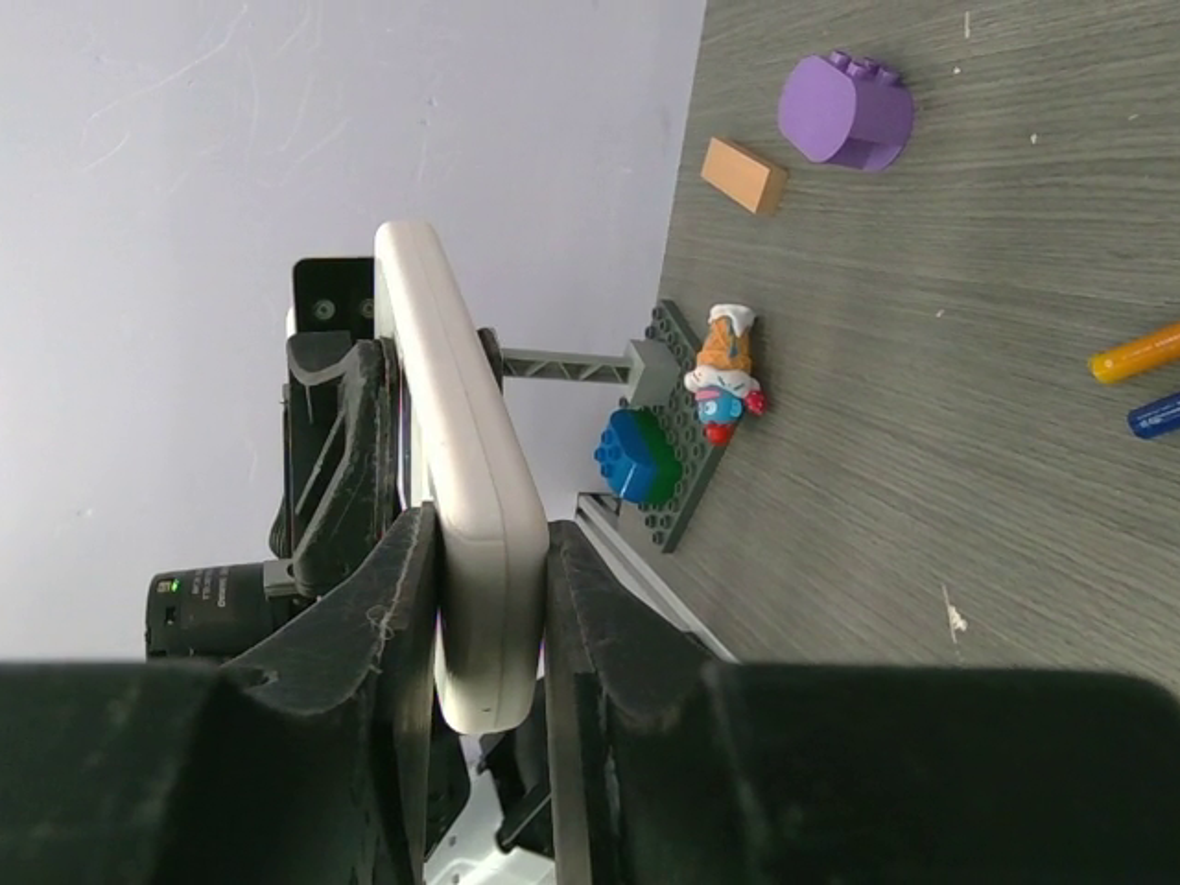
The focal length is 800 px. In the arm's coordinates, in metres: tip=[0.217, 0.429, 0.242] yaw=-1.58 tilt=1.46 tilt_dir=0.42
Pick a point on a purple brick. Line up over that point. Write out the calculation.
Purple brick: at (849, 107)
Spot straight below the gripper: right of the picture
Gap right in the picture ≈ -0.107 m
Gap up in the picture ≈ 0.211 m
Picture right, in the arm's axes = (cos(yaw), sin(yaw)) = (cos(-1.58), sin(-1.58)) = (-0.009, -1.000)
Picture up, in the arm's axes = (-sin(yaw), cos(yaw)) = (1.000, -0.009)
Move = gap right × picture right + gap up × picture up = -0.107 × (-0.009, -1.000) + 0.211 × (1.000, -0.009) = (0.212, 0.105) m
New position = tip + move = (0.217, 0.429) + (0.212, 0.105) = (0.429, 0.534) m
Distance to move = √(0.212² + 0.105²) = 0.237 m
Already lined up (within 0.02 m)? 0.237 ≥ 0.02, so no
